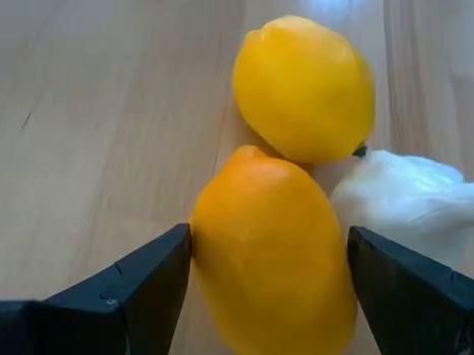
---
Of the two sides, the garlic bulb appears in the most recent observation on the right.
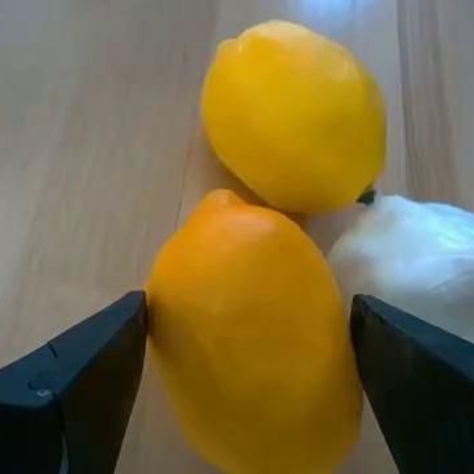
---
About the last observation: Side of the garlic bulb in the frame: right.
